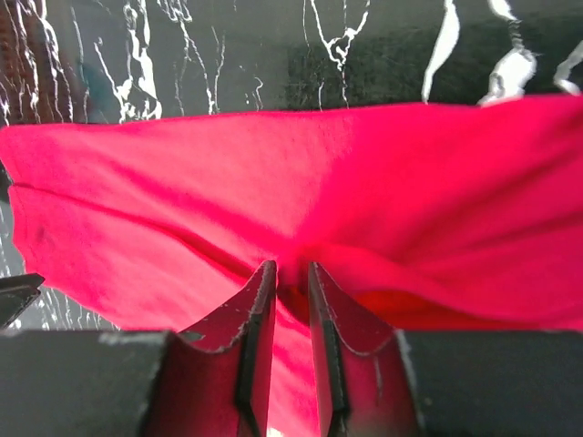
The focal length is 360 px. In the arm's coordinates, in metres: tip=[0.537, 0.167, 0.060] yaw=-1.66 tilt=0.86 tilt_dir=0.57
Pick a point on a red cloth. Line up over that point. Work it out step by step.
Red cloth: pixel (440, 213)
Going straight down, the gripper lands at: (329, 249)
Offset right in the image ≈ 0.049 m
Offset up in the image ≈ 0.023 m
Image right, in the arm's axes = (cos(yaw), sin(yaw)) = (cos(-1.66), sin(-1.66)) = (-0.089, -0.996)
Image up, in the arm's axes = (-sin(yaw), cos(yaw)) = (0.996, -0.089)
Move = offset right × image right + offset up × image up = 0.049 × (-0.089, -0.996) + 0.023 × (0.996, -0.089) = (0.019, -0.051) m
Target = tip + move = (0.537, 0.167) + (0.019, -0.051) = (0.556, 0.116) m
Distance to move = √(0.019² + (-0.051)²) = 0.054 m
Lined up already (within 0.02 m)? 0.054 ≥ 0.02, so no
